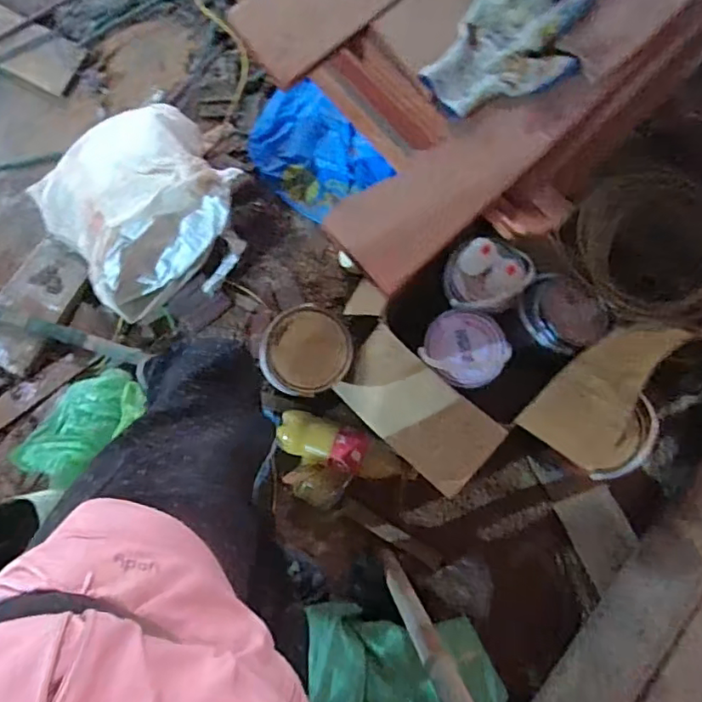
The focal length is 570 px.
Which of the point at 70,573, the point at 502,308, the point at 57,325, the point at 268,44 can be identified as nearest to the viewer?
the point at 70,573

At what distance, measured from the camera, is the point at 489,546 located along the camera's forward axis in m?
1.27

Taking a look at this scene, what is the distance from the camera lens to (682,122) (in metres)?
1.11

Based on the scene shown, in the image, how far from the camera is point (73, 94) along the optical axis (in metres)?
1.35

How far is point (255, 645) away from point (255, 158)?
117.8 centimetres

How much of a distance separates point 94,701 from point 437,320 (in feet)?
3.16

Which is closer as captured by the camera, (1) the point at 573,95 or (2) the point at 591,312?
(1) the point at 573,95

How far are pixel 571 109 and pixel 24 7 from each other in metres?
1.37

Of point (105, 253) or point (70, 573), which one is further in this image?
point (105, 253)

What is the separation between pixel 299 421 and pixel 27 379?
61.3 cm

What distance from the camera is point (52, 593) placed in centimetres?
35.7

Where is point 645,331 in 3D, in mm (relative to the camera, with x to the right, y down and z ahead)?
(543, -38, 1065)

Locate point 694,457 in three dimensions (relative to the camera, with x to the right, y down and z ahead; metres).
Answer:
(0.735, 0.228, 1.244)

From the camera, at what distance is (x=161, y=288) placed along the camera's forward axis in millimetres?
1265

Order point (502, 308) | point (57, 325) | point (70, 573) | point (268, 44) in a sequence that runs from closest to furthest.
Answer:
point (70, 573) → point (268, 44) → point (502, 308) → point (57, 325)

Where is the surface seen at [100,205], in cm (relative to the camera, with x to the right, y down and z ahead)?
(-51.7, -30.1, 115.4)

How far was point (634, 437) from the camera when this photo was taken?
1.04m

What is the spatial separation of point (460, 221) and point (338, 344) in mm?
557

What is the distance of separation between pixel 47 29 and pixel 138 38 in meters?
0.22

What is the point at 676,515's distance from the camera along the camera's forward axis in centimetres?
123.1

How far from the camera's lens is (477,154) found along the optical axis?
2.099 ft

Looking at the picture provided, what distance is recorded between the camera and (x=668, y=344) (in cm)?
101.9

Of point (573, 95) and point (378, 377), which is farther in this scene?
point (378, 377)
